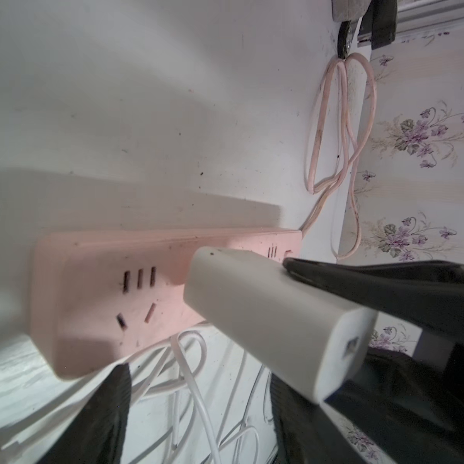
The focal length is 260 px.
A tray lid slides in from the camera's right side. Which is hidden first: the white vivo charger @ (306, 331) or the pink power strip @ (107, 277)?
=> The white vivo charger
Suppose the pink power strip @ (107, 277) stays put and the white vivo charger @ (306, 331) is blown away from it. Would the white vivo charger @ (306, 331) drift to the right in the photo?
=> Yes
